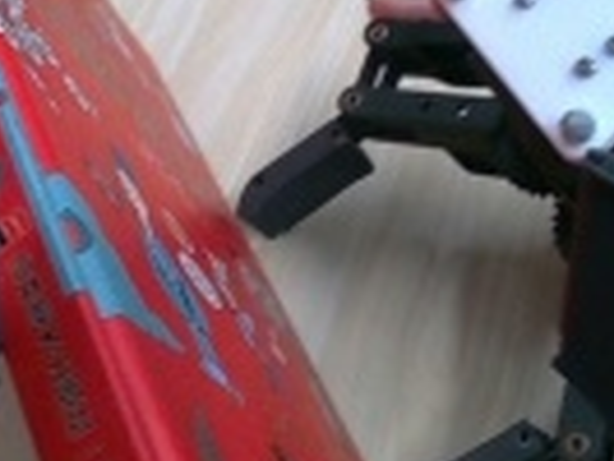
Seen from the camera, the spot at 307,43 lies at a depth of 15 in.
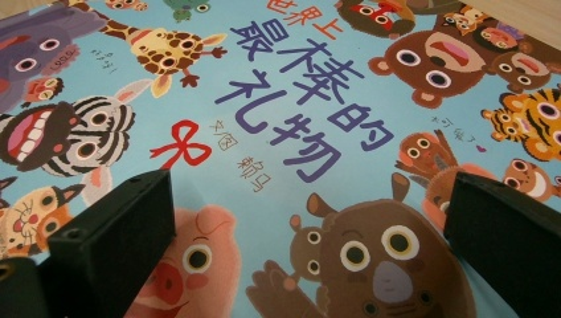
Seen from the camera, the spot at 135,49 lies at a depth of 6 in.
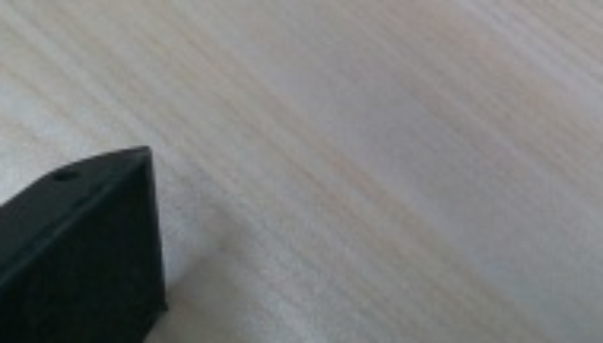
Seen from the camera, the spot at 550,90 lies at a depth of 4 in.
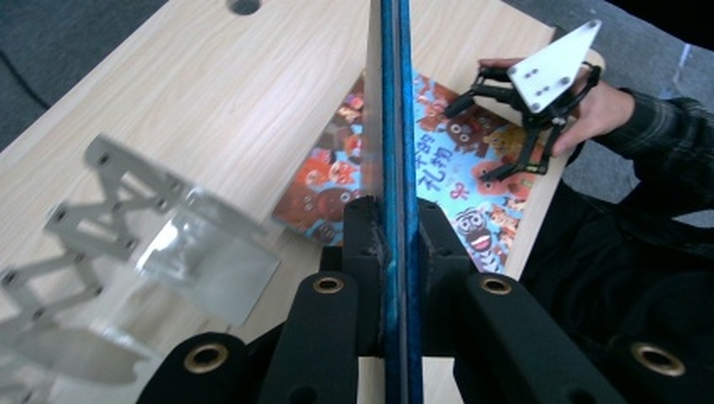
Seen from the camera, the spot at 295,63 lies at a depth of 20 in.
